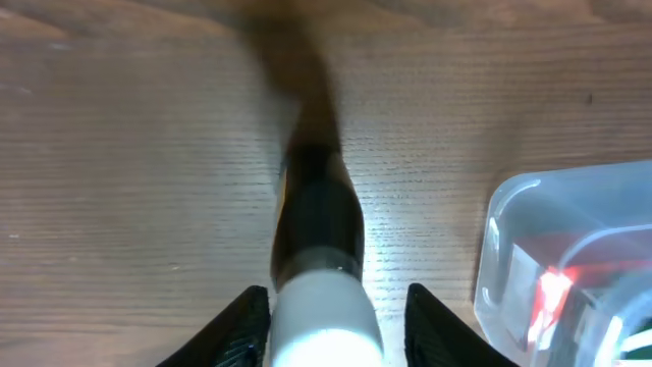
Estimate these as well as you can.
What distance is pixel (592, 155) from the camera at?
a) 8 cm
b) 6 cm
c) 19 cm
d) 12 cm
c)
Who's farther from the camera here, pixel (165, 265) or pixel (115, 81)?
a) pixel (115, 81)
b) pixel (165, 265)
b)
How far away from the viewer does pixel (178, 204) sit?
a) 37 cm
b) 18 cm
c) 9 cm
b)
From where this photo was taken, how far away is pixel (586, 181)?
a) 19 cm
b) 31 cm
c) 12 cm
a)
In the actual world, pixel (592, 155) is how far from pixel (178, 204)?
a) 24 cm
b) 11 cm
a)
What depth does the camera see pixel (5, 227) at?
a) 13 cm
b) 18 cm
b)
